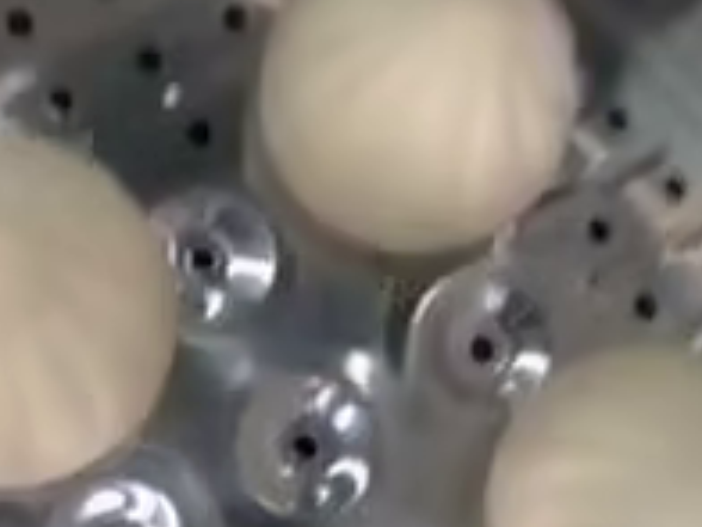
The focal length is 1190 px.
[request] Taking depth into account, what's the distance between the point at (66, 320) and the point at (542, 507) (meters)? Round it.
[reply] About 0.11 meters apart.
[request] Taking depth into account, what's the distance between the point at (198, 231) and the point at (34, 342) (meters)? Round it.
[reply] About 0.06 meters apart.
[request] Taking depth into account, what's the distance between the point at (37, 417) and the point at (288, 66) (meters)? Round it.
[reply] About 0.10 meters apart.
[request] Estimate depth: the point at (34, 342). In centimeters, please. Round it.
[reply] It's about 23 centimeters away.
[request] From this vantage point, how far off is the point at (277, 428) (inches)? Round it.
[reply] Maybe 11 inches.
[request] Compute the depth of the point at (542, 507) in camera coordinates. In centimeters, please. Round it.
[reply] It's about 27 centimeters away.
